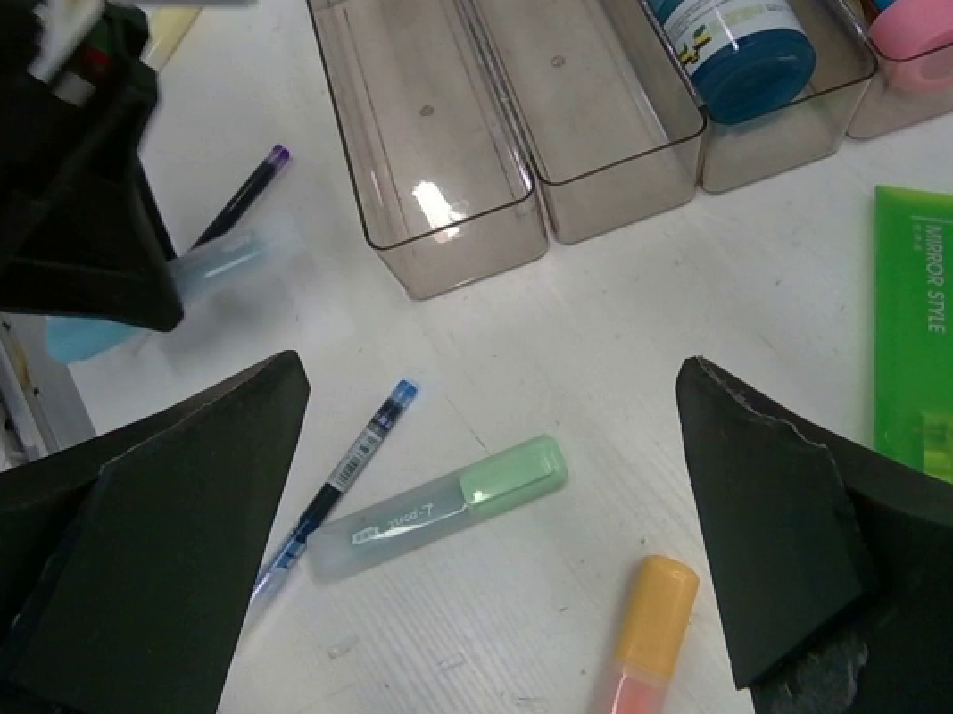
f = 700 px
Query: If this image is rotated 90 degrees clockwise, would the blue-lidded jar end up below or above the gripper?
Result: below
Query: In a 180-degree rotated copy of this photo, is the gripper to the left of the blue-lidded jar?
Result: no
